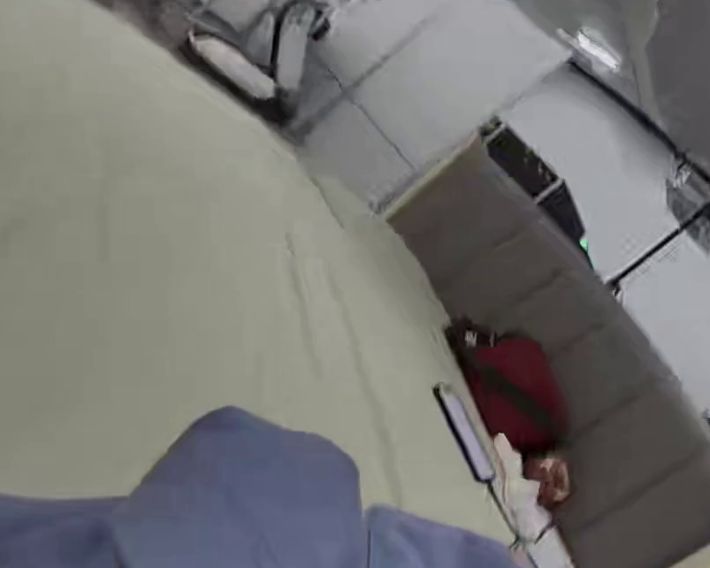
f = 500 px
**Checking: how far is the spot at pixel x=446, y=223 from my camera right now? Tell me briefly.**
Estimated at 1.30 m.

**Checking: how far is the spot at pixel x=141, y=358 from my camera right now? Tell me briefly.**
Estimated at 0.29 m.

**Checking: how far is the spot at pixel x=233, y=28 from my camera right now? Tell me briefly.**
Estimated at 4.94 m.

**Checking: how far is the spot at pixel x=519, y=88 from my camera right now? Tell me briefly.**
Estimated at 2.73 m.

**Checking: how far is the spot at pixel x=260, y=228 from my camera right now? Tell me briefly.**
Estimated at 0.62 m.

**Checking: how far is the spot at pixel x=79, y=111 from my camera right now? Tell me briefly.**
Estimated at 0.44 m.

